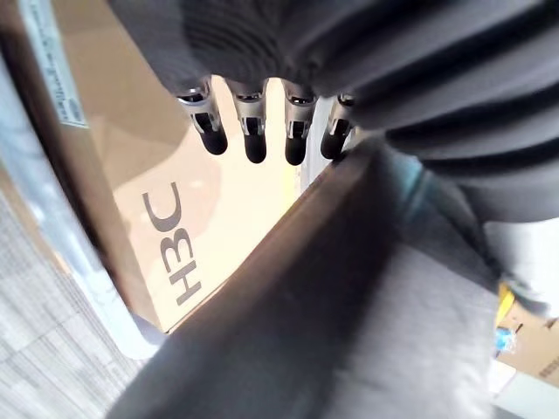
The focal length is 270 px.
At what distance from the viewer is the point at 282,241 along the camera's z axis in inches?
4.41

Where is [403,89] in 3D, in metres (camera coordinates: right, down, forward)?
(0.027, -0.031, 0.062)

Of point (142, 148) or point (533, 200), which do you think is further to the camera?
point (142, 148)

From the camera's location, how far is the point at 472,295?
0.327 feet

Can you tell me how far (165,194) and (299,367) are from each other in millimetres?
267

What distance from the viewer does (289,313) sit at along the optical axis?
8.6 cm

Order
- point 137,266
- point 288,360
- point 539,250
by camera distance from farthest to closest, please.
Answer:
point 137,266 > point 539,250 > point 288,360

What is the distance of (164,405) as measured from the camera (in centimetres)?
7.0

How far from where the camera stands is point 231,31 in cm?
6.6

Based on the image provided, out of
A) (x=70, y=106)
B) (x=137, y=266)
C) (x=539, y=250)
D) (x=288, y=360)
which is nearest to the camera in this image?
(x=288, y=360)

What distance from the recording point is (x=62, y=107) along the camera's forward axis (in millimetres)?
225

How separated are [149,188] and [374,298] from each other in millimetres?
260

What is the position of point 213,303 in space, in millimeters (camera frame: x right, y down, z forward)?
(-25, 27, 96)

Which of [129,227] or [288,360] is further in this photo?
[129,227]

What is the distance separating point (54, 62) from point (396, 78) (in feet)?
0.86

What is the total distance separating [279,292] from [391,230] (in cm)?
5.2

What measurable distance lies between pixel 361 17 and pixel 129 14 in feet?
0.19

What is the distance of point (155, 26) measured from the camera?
0.07m

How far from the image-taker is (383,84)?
6.2 centimetres

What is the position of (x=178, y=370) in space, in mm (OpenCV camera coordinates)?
(-30, 40, 77)

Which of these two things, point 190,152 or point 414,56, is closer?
point 414,56

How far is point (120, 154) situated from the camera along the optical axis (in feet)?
0.81
